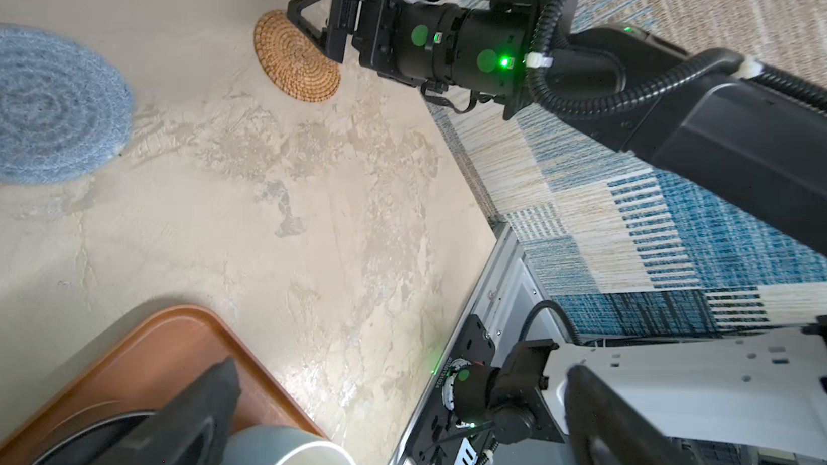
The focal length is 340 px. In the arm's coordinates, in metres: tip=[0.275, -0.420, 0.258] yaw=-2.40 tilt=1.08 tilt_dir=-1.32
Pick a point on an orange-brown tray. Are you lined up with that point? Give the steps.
Orange-brown tray: pixel (181, 340)
Spot straight below the gripper: (184, 367)
Offset right in the image ≈ -0.006 m
Offset up in the image ≈ 0.017 m
Image right, in the arm's axes = (cos(yaw), sin(yaw)) = (cos(-2.40), sin(-2.40)) = (-0.737, -0.675)
Image up, in the arm's axes = (-sin(yaw), cos(yaw)) = (0.675, -0.737)
Move = offset right × image right + offset up × image up = -0.006 × (-0.737, -0.675) + 0.017 × (0.675, -0.737) = (0.016, -0.008) m
New position = tip + move = (0.275, -0.420) + (0.016, -0.008) = (0.291, -0.428) m
Distance to move = √(0.016² + (-0.008)²) = 0.018 m
Lined up (within 0.02 m)? 0.018 < 0.02, so yes
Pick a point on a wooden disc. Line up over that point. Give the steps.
Wooden disc: pixel (299, 69)
Spot straight below the gripper: (184, 367)
Offset right in the image ≈ 0.049 m
Offset up in the image ≈ 0.289 m
Image right, in the arm's axes = (cos(yaw), sin(yaw)) = (cos(-2.40), sin(-2.40)) = (-0.737, -0.675)
Image up, in the arm's axes = (-sin(yaw), cos(yaw)) = (0.675, -0.737)
Move = offset right × image right + offset up × image up = 0.049 × (-0.737, -0.675) + 0.289 × (0.675, -0.737) = (0.159, -0.246) m
New position = tip + move = (0.275, -0.420) + (0.159, -0.246) = (0.434, -0.666) m
Distance to move = √(0.159² + (-0.246)²) = 0.293 m
Already lined up (within 0.02 m)? 0.293 ≥ 0.02, so no
